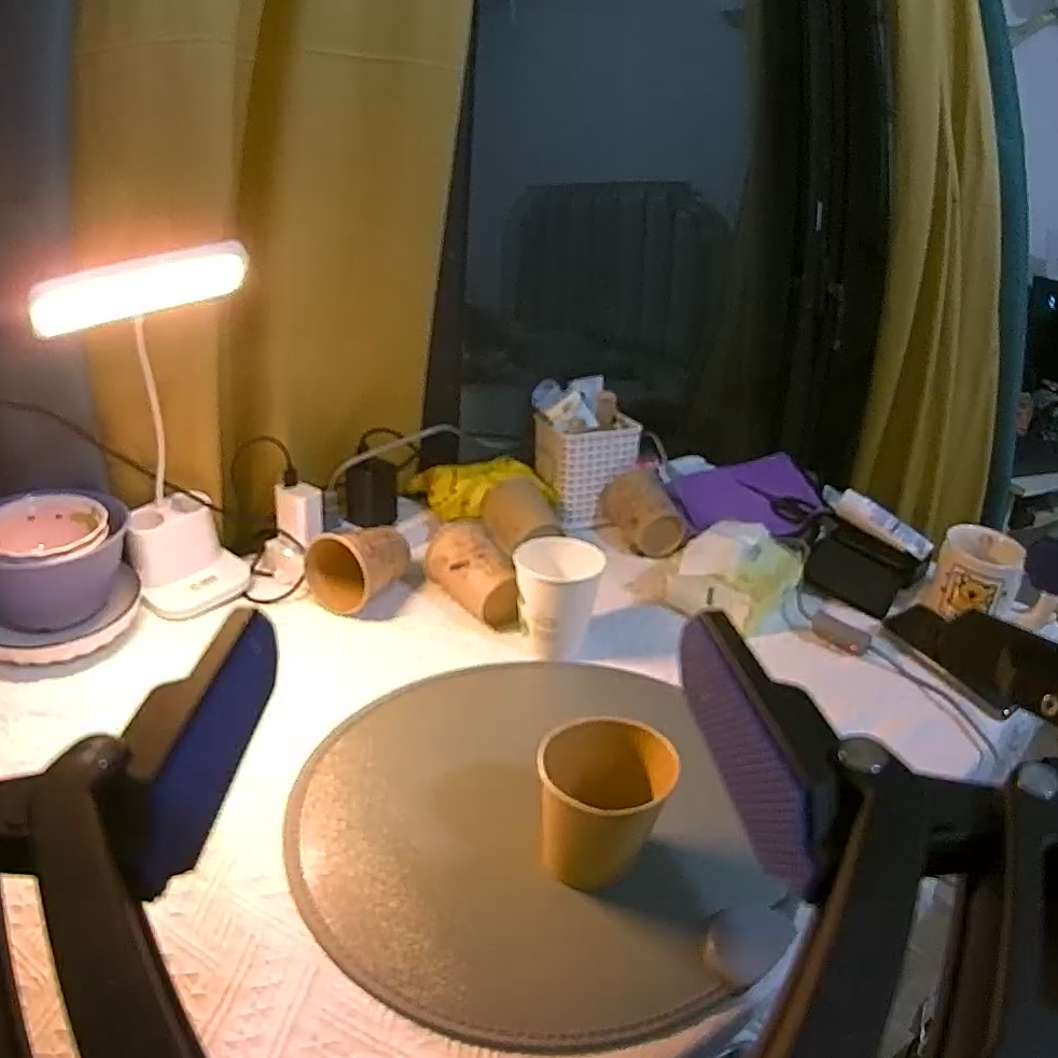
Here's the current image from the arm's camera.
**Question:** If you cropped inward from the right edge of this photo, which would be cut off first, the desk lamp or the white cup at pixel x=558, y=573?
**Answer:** The white cup.

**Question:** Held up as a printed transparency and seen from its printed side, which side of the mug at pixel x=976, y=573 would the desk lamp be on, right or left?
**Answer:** Left.

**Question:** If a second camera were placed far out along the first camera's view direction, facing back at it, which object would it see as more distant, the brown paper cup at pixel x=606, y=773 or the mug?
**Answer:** The brown paper cup.

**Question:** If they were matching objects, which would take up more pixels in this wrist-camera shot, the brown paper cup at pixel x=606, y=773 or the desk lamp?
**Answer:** The brown paper cup.

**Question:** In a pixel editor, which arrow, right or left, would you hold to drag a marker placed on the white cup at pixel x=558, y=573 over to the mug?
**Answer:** Right.

